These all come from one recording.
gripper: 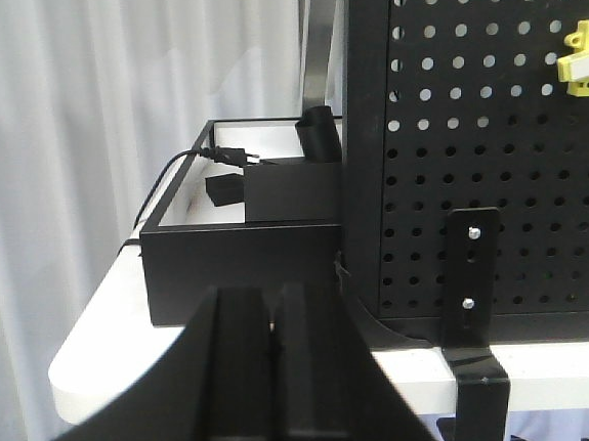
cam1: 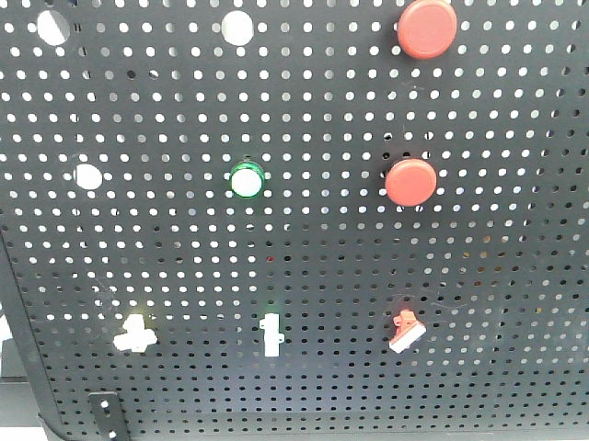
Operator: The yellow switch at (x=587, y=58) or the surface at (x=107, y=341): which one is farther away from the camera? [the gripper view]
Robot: the surface at (x=107, y=341)
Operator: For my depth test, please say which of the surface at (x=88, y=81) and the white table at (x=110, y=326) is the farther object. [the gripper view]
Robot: the surface at (x=88, y=81)
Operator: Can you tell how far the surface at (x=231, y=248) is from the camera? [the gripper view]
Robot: 33.4 centimeters
